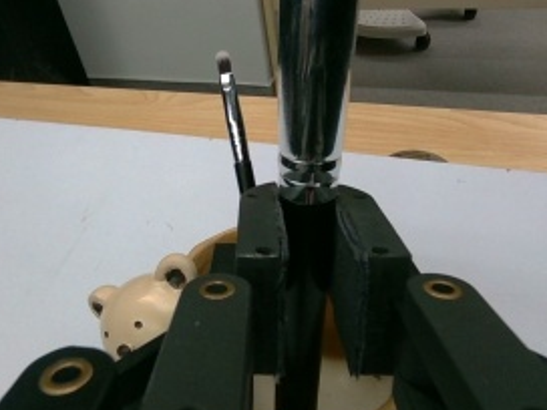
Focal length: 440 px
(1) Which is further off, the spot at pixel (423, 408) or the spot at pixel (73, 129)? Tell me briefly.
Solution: The spot at pixel (73, 129) is more distant.
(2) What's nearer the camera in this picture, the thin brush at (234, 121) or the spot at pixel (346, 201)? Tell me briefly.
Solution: Going with the spot at pixel (346, 201).
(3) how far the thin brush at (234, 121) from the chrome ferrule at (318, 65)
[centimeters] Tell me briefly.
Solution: They're about 6.0cm apart.
